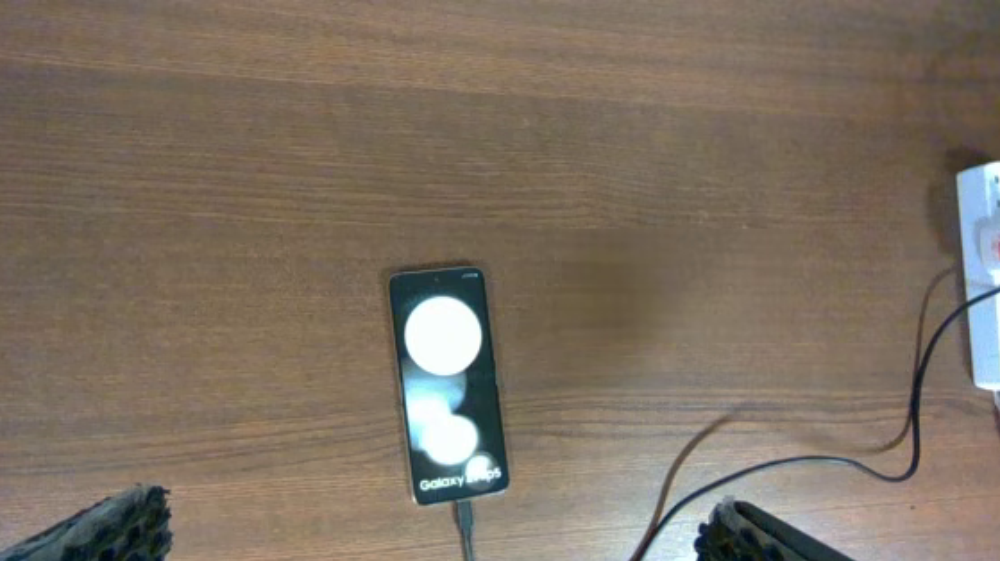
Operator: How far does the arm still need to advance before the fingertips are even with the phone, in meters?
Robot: 0.298 m
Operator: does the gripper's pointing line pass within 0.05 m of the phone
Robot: nope
